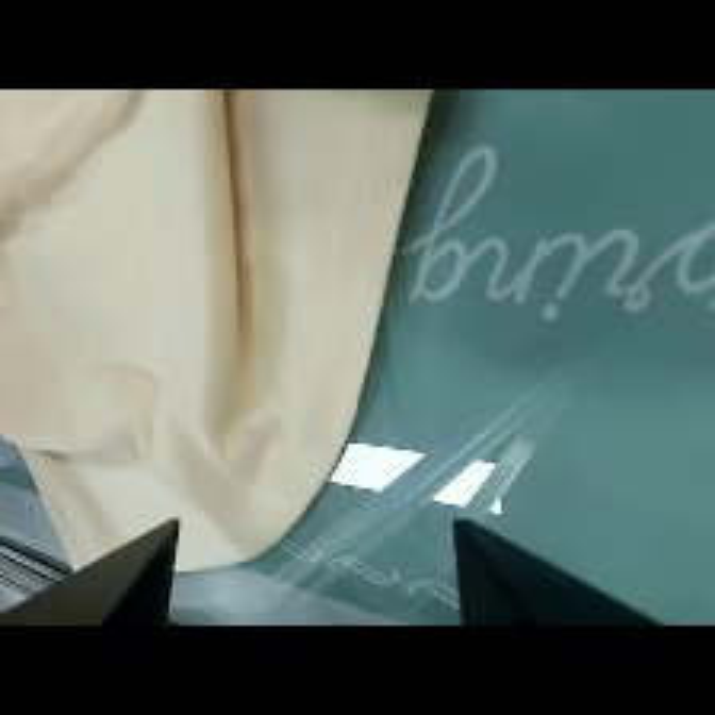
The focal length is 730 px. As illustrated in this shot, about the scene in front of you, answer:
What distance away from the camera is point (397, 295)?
0.202m

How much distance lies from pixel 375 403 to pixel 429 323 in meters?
0.036

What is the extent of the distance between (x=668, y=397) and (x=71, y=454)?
30.1cm

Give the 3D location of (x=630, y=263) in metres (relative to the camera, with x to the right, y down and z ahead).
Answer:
(0.069, -0.029, 0.157)

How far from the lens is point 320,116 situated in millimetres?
188

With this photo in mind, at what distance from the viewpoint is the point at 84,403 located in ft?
1.140

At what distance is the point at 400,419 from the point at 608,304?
75mm

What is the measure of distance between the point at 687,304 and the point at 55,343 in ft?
0.892

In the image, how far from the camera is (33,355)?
362mm

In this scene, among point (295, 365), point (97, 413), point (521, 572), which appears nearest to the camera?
point (521, 572)

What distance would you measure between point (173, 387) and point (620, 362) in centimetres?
17.1

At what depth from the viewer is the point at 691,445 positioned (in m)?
0.166

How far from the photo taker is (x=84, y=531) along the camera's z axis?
1.374 ft

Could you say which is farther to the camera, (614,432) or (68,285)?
(68,285)

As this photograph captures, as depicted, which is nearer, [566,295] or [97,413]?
[566,295]

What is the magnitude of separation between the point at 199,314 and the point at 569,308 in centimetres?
12.9

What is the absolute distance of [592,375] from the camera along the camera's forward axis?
0.174 metres

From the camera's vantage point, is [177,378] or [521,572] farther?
[177,378]

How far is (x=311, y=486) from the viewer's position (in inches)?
10.30

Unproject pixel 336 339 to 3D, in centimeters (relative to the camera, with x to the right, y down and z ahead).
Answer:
(0.8, -1.7, 22.1)

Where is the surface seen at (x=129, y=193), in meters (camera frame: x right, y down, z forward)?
(-0.063, -0.071, 0.254)

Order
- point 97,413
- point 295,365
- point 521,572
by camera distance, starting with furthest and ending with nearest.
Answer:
point 97,413 > point 295,365 > point 521,572

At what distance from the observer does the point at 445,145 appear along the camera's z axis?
0.173m
